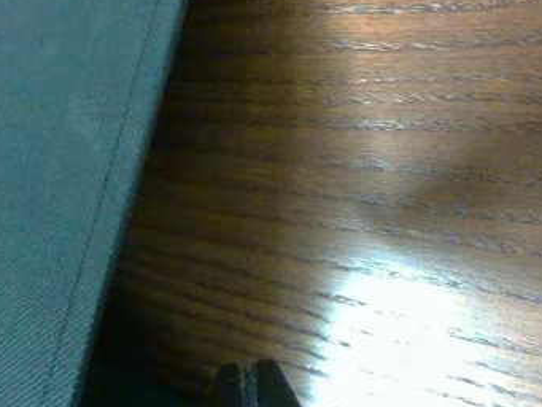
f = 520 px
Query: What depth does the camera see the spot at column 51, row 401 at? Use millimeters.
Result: 83
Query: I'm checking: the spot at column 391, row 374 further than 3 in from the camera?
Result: yep
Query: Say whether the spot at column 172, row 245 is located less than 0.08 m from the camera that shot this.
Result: nope
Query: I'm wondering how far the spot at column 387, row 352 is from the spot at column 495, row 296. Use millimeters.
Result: 28
